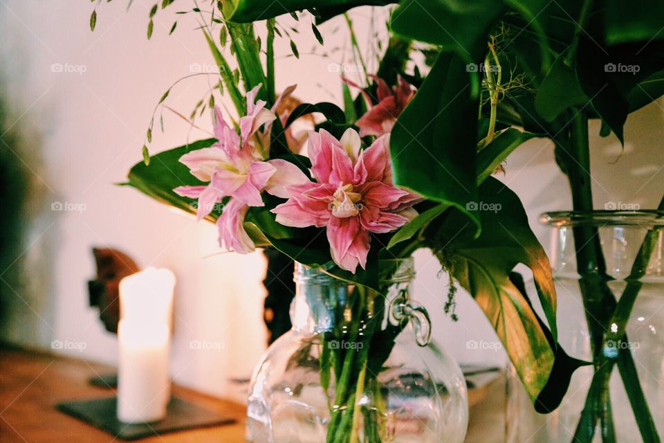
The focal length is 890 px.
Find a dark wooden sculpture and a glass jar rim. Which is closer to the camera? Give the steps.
Dark wooden sculpture: pixel (109, 284), depth ≈ 120.8 cm
Glass jar rim: pixel (322, 276), depth ≈ 66.0 cm
Depths: 66.0 < 120.8
Closer: glass jar rim
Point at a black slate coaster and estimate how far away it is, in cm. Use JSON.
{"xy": [135, 431], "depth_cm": 89.4}
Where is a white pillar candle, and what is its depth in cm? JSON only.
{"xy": [144, 345], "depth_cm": 94.2}
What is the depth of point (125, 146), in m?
1.235
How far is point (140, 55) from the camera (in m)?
1.187
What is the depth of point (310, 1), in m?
0.562
